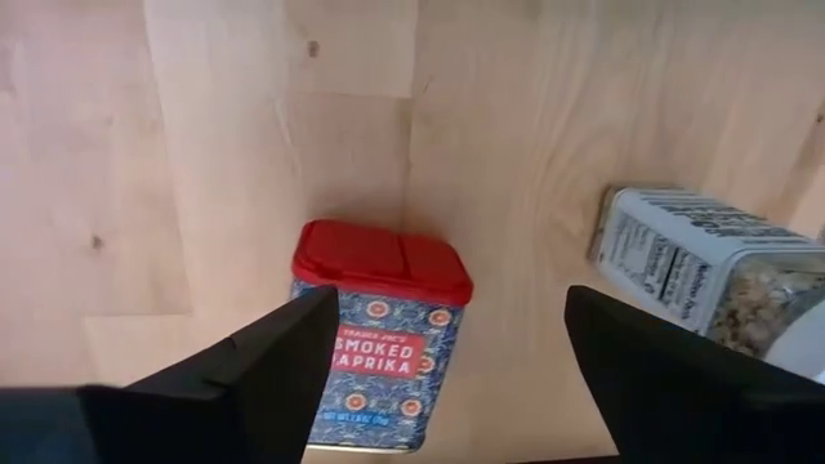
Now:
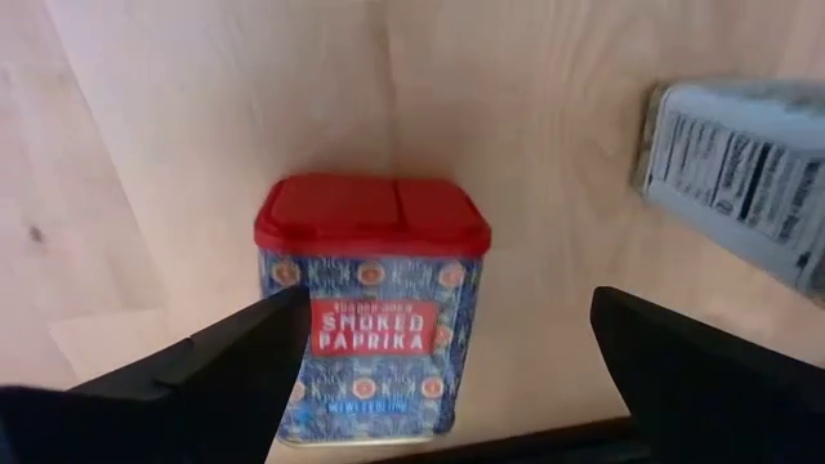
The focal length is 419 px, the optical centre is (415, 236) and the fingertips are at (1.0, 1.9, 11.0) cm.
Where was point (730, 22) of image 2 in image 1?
[668, 147]
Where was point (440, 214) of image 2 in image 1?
[435, 269]
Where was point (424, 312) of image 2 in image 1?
[414, 343]
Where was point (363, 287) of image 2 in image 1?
[369, 318]
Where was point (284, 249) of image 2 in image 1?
[316, 283]
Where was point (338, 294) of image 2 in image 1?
[349, 321]
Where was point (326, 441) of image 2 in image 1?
[316, 444]
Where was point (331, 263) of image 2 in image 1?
[349, 296]
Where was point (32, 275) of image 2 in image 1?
[83, 275]
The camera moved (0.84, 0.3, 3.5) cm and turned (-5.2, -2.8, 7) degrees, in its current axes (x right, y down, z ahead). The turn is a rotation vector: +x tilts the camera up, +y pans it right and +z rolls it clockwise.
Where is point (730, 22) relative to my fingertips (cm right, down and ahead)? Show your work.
Match in image 1: (668, 147)
Lens distortion: small
Corrected for the turn = (668, 147) rotated by (5.2, 2.8, -7) degrees = (688, 69)
Shift in y = 69 − 22 = 47 px
Pixels from centre = 69 − 236 = -167 px
Depth = (focal length × move down − pixels from centre × move ahead) ÷ shift = (419 × 0.3 − (-167) × 3.5) ÷ 47 = (125.7 − (-584.5)) ÷ 47 = 710.2 ÷ 47 = 15.1 cm
Right of the camera ≈ 11.5 cm
Down from the camera ≈ -7.8 cm
From the fingertips = (right, down, depth) − fingertips = (11.5, -7.8, 15.1) − (1.0, 1.9, 11.0) = (10.5, -9.7, 4.1) cm
Between the fingers? no
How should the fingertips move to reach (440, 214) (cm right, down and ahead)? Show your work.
Match in image 1: (435, 269)
Lens distortion: small
Corrected for the turn = (435, 269) rotated by (5.2, 2.8, -7) degrees = (457, 227)
Shift in x = 457 − 440 = 17 px
Pixels from centre = 457 − 415 = 42 px
Depth = (focal length × move right − pixels from centre × move ahead) ÷ shift = (419 × 0.84 − 42 × 3.5) ÷ 17 = (351.96 − 147) ÷ 17 = 204.96 ÷ 17 = 12.1 cm
Right of the camera = (x − centre x) × depth ÷ focal length = (440 − 415) × 12.1 ÷ 419 = 0.7 cm
Down from the camera = (y − centre y) × depth ÷ focal length = (214 − 236) × 12.1 ÷ 419 = -0.6 cm
From the fingertips = (right, down, depth) − fingertips = (0.7, -0.6, 12.1) − (1.0, 1.9, 11.0) = (-0.3, -2.5, 1.1) cm
Between the fingers? no
